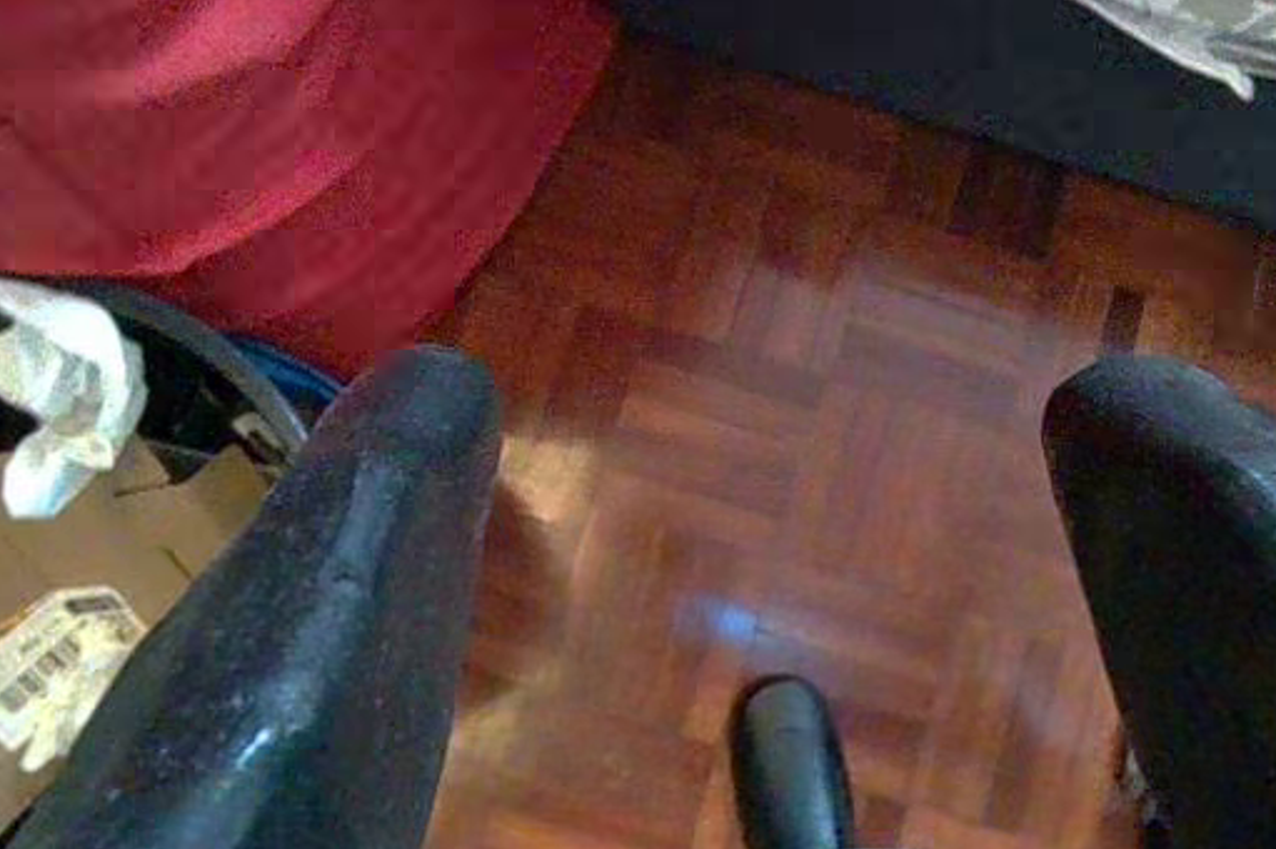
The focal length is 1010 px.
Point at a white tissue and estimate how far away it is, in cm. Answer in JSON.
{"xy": [63, 363], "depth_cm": 38.3}
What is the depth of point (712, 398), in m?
0.71
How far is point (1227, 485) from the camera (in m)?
0.07
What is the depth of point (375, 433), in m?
0.08
